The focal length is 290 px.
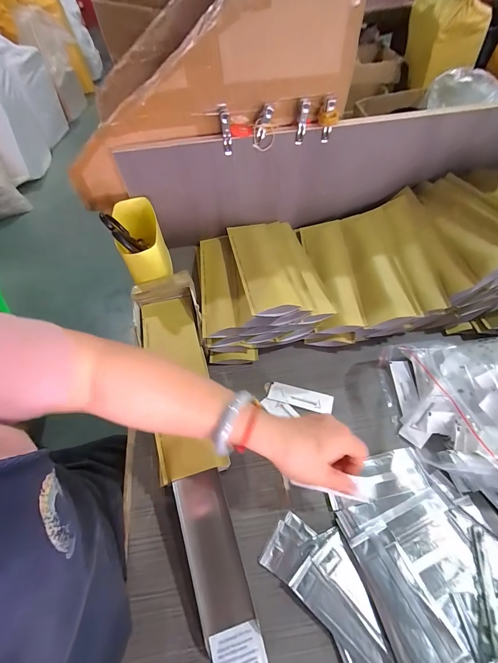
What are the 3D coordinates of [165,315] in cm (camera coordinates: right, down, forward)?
(-13.7, -2.6, 48.5)

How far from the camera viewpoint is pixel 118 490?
385 mm

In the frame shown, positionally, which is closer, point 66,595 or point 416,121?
point 66,595

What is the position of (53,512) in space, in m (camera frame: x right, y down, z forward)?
(-0.142, 0.131, 0.214)

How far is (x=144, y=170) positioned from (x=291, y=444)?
50.2 cm

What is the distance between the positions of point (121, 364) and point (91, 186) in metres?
0.414

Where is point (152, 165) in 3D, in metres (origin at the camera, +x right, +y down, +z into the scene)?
(-0.163, -0.283, 0.501)

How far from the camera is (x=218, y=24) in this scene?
1.259ft

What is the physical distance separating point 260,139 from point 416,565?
1.991 ft

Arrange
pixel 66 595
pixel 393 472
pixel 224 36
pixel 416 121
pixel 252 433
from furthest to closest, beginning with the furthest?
pixel 416 121 > pixel 224 36 > pixel 393 472 > pixel 252 433 > pixel 66 595

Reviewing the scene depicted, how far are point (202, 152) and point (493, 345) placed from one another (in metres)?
0.522

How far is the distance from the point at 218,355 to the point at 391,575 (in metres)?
0.332

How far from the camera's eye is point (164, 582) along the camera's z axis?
326 millimetres

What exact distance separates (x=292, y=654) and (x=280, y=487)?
14.7 cm

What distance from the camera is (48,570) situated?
7.65 inches

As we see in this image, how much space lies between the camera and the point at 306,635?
298mm

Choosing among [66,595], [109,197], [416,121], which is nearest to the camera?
[66,595]

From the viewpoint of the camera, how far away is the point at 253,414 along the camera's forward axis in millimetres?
300

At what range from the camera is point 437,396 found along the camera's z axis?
38.9 centimetres

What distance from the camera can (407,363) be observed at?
1.468 feet

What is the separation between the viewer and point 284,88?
1.522ft

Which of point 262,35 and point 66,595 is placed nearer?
point 66,595

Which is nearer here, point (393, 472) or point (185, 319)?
point (393, 472)
